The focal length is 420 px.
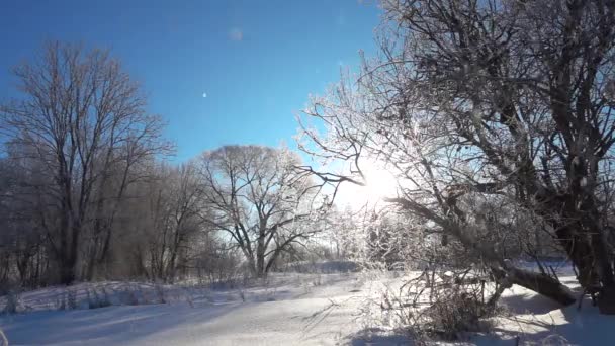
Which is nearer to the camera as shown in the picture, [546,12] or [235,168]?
[546,12]

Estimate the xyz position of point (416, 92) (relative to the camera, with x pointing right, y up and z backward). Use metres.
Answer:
(1.32, 0.98, -5.10)

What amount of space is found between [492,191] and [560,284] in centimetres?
186

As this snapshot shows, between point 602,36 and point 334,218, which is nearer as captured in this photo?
point 602,36

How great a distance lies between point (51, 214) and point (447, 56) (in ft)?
77.2

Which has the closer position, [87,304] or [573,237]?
[573,237]

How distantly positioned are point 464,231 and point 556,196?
45.5 inches

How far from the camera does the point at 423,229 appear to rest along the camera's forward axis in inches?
200

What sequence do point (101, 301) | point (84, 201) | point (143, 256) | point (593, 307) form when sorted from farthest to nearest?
point (143, 256) → point (84, 201) → point (101, 301) → point (593, 307)

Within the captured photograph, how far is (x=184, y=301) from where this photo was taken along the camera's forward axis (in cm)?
793

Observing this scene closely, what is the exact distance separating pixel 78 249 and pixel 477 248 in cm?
1826

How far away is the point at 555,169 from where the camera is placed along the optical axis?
4680mm

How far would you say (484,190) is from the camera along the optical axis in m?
4.80

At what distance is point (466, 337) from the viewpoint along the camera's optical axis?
177 inches

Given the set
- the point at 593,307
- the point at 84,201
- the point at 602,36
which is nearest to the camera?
the point at 602,36

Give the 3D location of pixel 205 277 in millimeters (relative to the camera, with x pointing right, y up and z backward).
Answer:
(-3769, -3882, -15578)

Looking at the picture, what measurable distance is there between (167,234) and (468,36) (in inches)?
1241

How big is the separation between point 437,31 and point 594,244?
10.9ft

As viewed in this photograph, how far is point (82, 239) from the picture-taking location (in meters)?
19.0

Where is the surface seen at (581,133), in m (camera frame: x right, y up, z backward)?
(2.82, 0.41, -4.33)

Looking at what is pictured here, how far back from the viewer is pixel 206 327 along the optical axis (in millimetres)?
5117

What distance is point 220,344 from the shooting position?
4.22m

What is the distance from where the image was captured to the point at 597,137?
189 inches
